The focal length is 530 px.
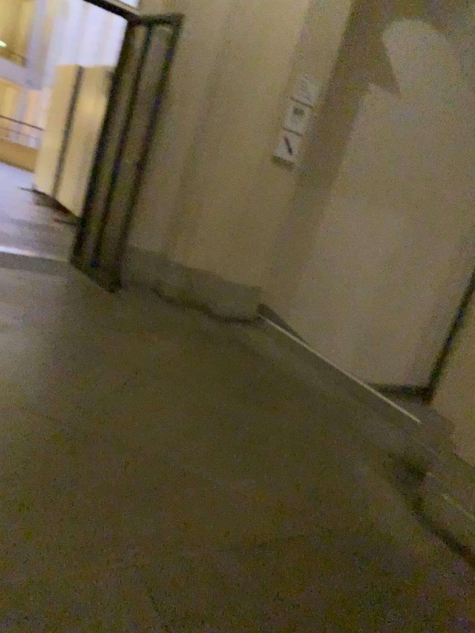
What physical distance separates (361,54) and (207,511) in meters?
4.28

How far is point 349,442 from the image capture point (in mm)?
2842

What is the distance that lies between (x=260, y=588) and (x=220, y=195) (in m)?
3.30

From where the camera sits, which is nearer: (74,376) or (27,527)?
(27,527)

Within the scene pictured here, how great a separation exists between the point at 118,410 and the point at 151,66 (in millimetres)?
3192

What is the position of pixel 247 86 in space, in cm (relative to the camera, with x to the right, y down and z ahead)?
(8, -175, 418)

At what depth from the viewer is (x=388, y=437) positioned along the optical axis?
9.82ft

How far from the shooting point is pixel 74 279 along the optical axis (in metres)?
4.36

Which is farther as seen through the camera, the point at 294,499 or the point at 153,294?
the point at 153,294

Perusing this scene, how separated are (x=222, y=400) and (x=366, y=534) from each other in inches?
42.8

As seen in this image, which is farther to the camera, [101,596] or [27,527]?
[27,527]

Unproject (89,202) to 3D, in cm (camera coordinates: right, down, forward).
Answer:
(-136, -99, 490)

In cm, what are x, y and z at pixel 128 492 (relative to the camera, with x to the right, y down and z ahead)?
(-38, 64, 187)

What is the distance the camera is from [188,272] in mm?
4496

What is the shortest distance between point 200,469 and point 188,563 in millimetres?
544

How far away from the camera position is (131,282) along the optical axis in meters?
4.63

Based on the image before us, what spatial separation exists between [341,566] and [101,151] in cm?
401

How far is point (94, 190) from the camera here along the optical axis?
483 cm

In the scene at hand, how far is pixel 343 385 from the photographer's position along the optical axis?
150 inches

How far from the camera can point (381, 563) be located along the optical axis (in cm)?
191

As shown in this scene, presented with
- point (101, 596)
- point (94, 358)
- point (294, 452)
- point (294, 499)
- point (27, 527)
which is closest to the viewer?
point (101, 596)

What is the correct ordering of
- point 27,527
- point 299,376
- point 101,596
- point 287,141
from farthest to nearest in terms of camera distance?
point 287,141 > point 299,376 > point 27,527 > point 101,596

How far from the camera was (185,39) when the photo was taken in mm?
4289
